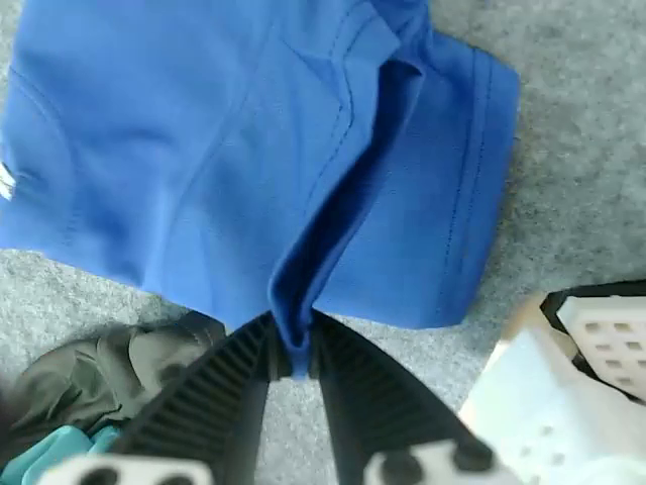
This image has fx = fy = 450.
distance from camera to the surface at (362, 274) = 180 mm.
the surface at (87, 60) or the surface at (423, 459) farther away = The surface at (87, 60).
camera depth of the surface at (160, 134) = 187 mm.
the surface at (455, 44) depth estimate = 165 mm.
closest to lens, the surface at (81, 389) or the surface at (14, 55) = The surface at (14, 55).
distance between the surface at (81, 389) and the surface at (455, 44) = 246 mm.
